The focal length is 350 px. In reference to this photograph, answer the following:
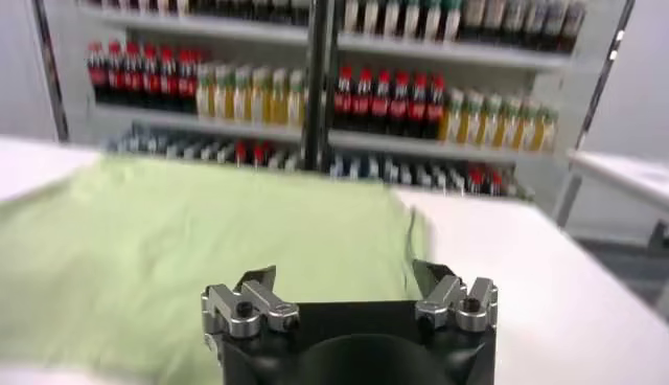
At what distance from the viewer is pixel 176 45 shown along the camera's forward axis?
1.329 meters

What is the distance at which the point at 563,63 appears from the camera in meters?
1.264

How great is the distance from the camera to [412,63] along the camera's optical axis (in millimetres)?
1314

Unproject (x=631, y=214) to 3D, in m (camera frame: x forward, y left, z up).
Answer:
(2.076, -1.796, -0.099)

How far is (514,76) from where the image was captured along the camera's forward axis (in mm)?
1301

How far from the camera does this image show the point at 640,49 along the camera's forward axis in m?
1.754

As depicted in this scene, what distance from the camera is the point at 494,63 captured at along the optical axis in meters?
1.275

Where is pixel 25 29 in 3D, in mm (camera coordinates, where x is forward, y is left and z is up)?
(1935, 1757, 951)

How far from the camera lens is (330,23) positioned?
117.1cm

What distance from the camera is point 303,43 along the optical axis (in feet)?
4.237

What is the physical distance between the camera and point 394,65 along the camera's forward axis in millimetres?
1322
